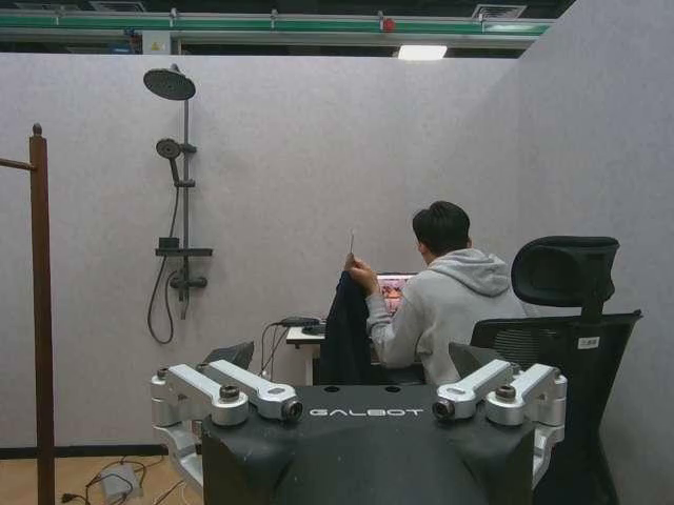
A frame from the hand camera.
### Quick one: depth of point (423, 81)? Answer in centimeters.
221.0 centimeters

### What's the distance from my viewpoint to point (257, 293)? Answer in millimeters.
2196 millimeters

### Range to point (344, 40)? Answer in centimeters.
387.1 centimeters

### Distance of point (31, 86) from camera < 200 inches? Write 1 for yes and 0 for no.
1

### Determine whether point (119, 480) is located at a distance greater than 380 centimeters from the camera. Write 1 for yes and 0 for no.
0

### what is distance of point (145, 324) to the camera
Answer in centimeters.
217.8 centimeters

